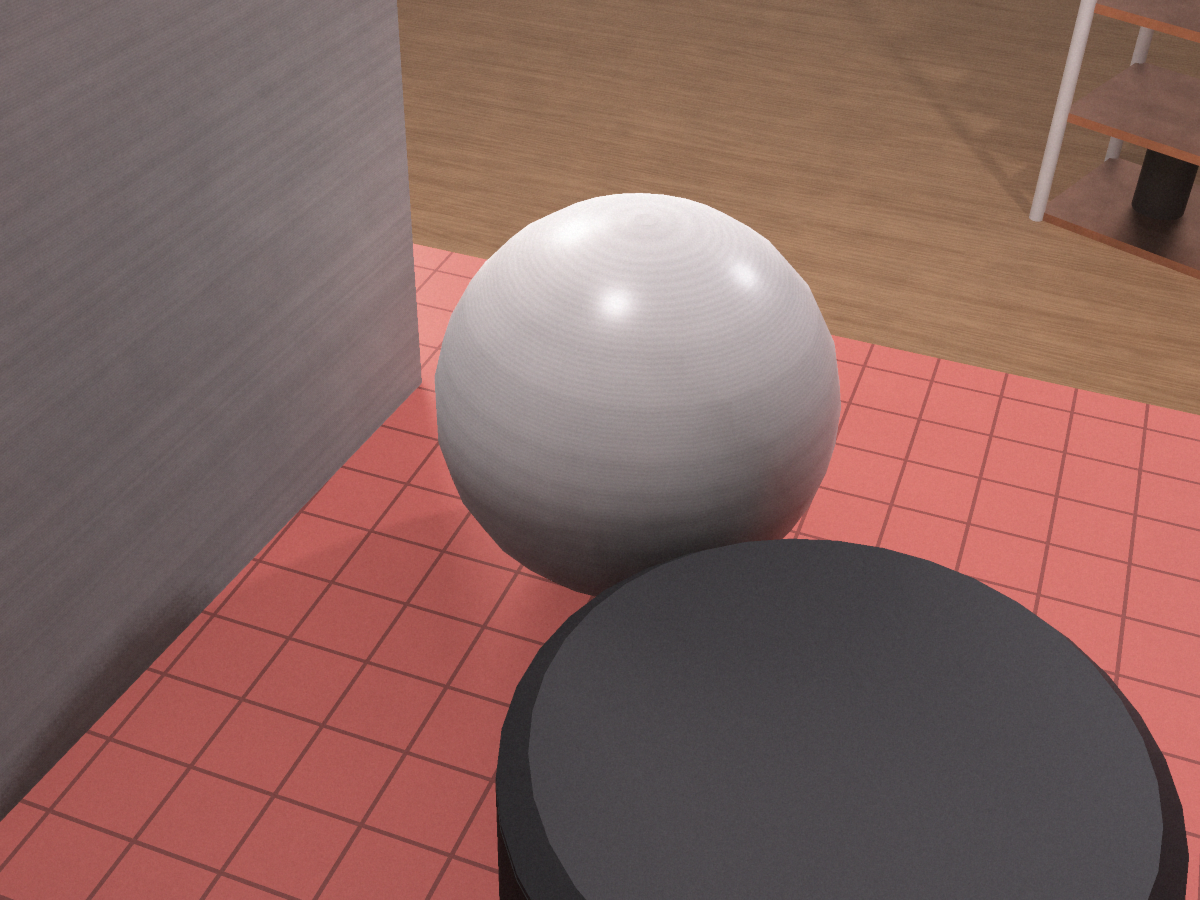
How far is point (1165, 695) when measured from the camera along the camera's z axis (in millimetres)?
229

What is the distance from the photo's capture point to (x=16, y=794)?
0.676 feet

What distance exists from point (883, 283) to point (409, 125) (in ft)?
2.593

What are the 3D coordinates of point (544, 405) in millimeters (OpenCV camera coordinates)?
(-8, -6, 203)

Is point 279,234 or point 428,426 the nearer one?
point 279,234

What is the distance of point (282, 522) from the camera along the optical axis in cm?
25.5

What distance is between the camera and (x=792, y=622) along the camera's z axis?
0.191 metres

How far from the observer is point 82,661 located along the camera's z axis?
212 mm

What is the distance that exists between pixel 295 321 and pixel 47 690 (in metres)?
0.073

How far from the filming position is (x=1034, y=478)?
0.273 m

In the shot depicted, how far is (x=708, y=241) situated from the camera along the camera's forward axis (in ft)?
0.692

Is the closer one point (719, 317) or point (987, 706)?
point (987, 706)

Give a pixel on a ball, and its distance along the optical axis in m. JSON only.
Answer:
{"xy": [635, 390], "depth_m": 0.200}

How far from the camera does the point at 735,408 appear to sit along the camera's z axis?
0.665 feet

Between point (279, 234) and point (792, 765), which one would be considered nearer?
point (792, 765)

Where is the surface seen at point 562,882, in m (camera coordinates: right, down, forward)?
(-0.004, 0.049, 0.159)

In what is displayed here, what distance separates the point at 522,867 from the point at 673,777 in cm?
2.1

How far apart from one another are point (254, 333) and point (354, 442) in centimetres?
4.7
